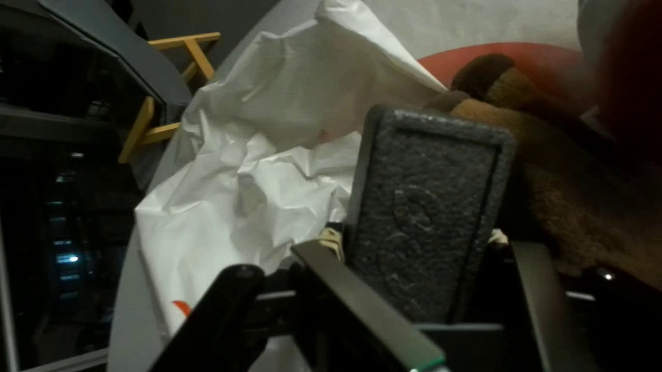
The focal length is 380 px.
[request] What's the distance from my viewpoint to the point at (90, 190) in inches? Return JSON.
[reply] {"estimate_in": 95.0}
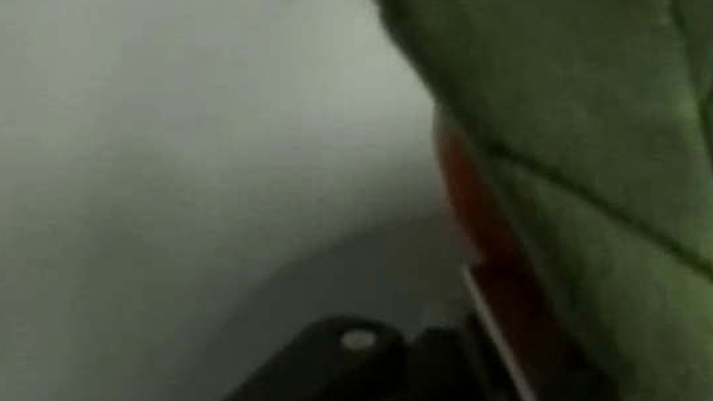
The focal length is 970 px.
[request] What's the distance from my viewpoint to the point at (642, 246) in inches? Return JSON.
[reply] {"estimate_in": 3.6}
